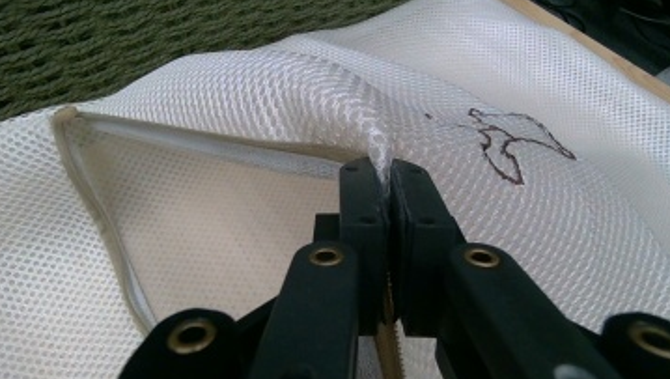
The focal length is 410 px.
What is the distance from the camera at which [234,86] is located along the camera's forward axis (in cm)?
16.3

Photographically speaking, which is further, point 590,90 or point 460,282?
point 590,90

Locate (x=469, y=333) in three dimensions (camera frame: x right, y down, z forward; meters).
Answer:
(0.021, 0.023, 0.064)

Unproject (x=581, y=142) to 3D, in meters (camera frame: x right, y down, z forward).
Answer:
(0.188, -0.036, 0.303)

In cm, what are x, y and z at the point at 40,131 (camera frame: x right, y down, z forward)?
(-13.4, -2.6, 18.6)

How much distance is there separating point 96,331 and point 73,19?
16.2 cm

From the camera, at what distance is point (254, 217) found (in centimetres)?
24.9

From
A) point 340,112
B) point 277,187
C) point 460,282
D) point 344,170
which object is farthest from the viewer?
point 277,187

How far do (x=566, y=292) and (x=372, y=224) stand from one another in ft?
0.436

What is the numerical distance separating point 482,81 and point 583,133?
87 mm

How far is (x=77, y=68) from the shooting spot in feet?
0.771

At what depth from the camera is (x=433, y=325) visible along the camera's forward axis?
0.275 ft

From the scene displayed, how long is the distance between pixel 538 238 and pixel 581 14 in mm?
1817

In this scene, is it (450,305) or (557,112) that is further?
(557,112)

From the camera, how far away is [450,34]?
349 millimetres

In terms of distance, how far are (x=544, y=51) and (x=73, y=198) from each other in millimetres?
354

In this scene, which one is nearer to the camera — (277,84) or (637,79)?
(277,84)

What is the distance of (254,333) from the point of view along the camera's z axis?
0.069 metres

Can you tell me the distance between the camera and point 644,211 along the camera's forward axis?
27.3 cm

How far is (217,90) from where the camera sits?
16.5 centimetres

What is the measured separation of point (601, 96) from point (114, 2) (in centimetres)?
34.8

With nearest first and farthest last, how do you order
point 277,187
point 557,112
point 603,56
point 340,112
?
point 340,112 → point 277,187 → point 557,112 → point 603,56

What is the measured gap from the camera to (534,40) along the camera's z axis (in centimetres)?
34.0
